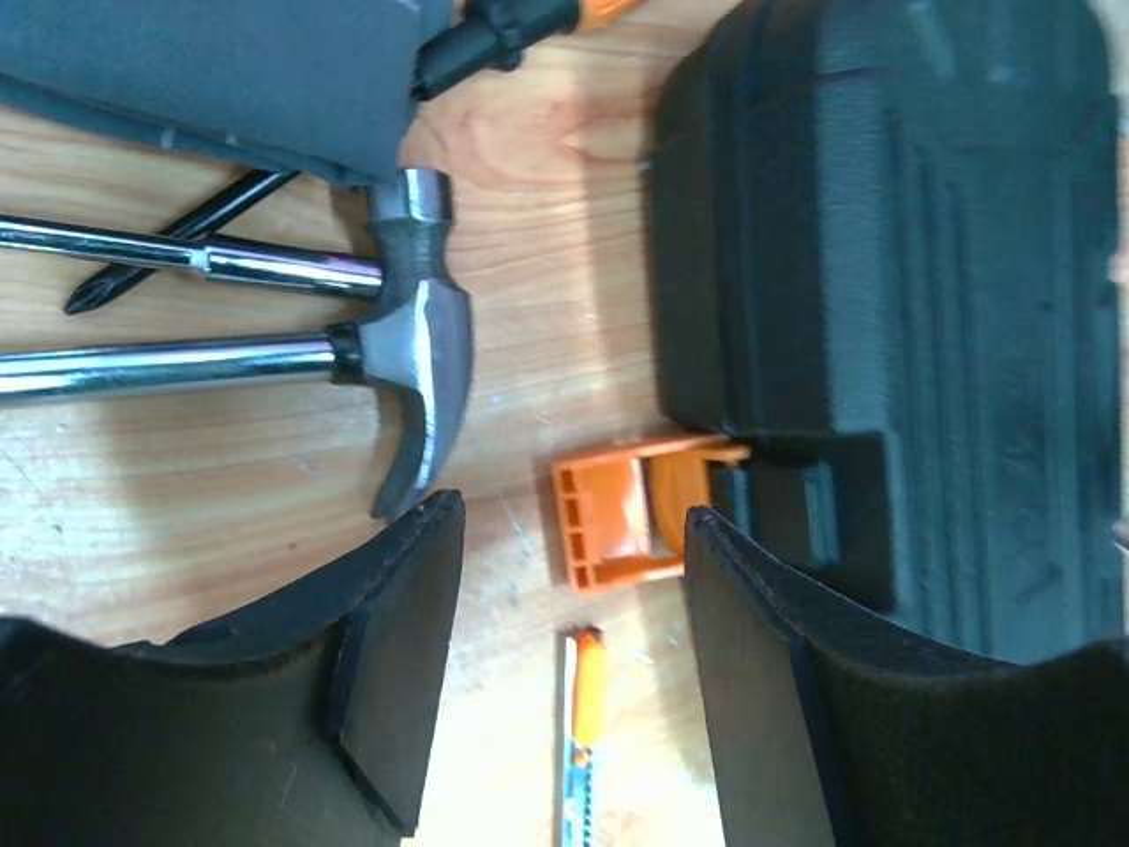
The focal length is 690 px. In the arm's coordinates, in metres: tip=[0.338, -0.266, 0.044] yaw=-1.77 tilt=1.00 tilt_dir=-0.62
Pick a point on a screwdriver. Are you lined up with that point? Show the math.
Screwdriver: at (581, 742)
Spot straight below the gripper: (509, 501)
Error right in the picture ≈ 0.021 m
Error up in the picture ≈ -0.066 m
Picture right, in the arm's axes = (cos(yaw), sin(yaw)) = (cos(-1.77), sin(-1.77)) = (-0.198, -0.980)
Picture up, in the arm's axes = (-sin(yaw), cos(yaw)) = (0.980, -0.198)
Move = error right × picture right + error up × picture up = 0.021 × (-0.198, -0.980) + (-0.066) × (0.980, -0.198) = (-0.069, -0.008) m
Target = tip + move = (0.338, -0.266) + (-0.069, -0.008) = (0.269, -0.274) m
Length of the move = √((-0.069)² + (-0.008)²) = 0.069 m
Lined up (within 0.02 m)? 0.069 ≥ 0.02, so no
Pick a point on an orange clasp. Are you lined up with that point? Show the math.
Orange clasp: at (618, 512)
Spot straight below the gripper: (509, 501)
Error right in the picture ≈ 0.028 m
Error up in the picture ≈ -0.003 m
Picture right, in the arm's axes = (cos(yaw), sin(yaw)) = (cos(-1.77), sin(-1.77)) = (-0.198, -0.980)
Picture up, in the arm's axes = (-sin(yaw), cos(yaw)) = (0.980, -0.198)
Move = error right × picture right + error up × picture up = 0.028 × (-0.198, -0.980) + (-0.003) × (0.980, -0.198) = (-0.008, -0.027) m
Target = tip + move = (0.338, -0.266) + (-0.008, -0.027) = (0.330, -0.293) m
Length of the move = √((-0.008)² + (-0.027)²) = 0.028 m
Lined up (within 0.02 m)? 0.028 ≥ 0.02, so no
